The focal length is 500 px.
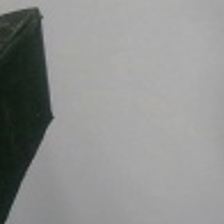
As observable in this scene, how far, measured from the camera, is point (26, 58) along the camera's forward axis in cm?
9.3

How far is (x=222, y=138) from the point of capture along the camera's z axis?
0.570 feet

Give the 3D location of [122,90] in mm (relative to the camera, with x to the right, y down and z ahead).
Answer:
(5, -9, 195)

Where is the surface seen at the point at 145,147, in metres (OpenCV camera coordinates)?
(0.012, 0.012, 0.182)

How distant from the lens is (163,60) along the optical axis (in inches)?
7.67

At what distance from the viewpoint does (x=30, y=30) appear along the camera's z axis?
9.4 centimetres

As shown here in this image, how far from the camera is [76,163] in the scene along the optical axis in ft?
0.61

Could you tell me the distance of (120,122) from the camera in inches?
7.44

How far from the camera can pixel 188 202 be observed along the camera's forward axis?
6.63 inches

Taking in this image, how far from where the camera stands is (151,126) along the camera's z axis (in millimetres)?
184

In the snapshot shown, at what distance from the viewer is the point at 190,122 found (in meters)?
0.18

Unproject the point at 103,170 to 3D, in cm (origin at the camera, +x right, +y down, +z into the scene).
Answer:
(-0.2, 2.0, 18.3)
